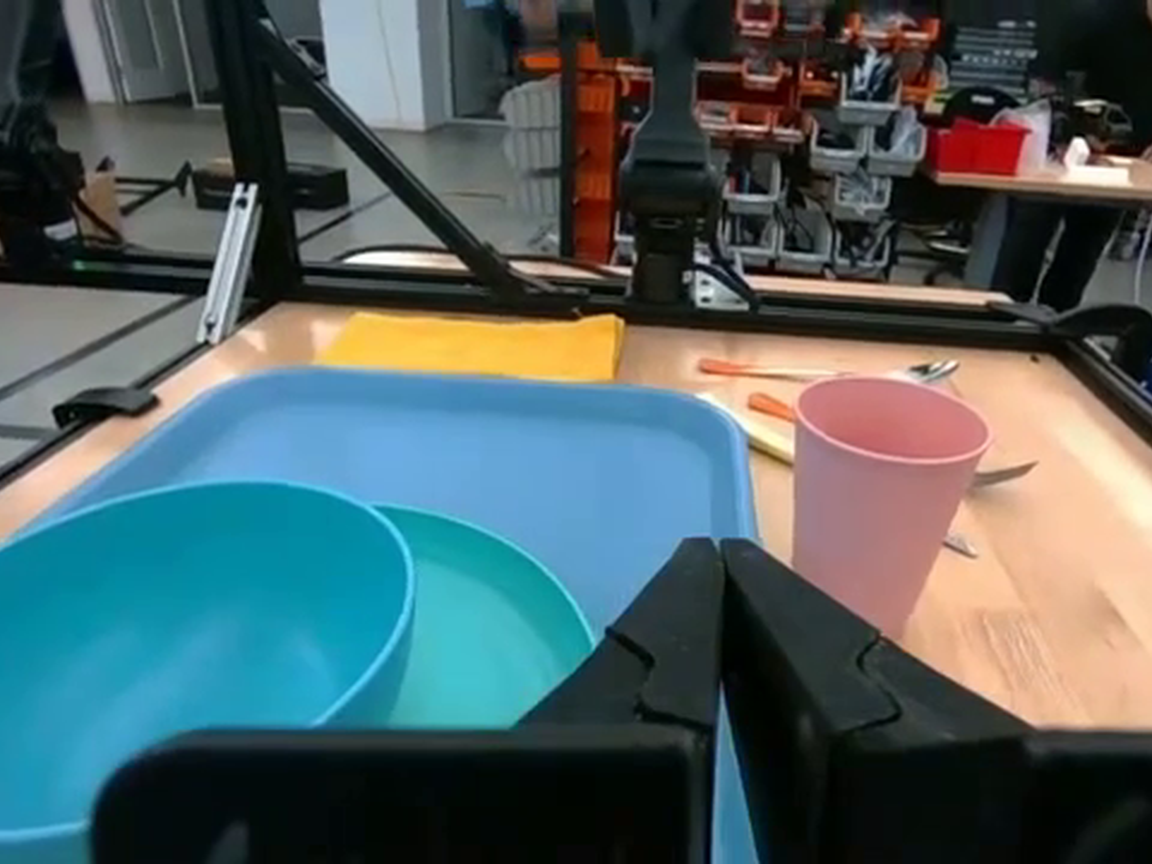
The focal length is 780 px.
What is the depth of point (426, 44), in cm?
438.6
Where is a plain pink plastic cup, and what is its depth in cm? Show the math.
Location: (913, 469)
Endpoints: (795, 459), (946, 527)
Apparent size = sqrt((946 - 795)^2 + (527 - 459)^2) = 166 px
True size: about 6.7 cm
Distance = focal length * true size / apparent size = 780 * 6.7 / 166 = 31.5 cm
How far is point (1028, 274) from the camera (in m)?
2.465
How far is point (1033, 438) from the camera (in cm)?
55.3
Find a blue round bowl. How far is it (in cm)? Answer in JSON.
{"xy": [198, 608], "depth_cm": 29.4}
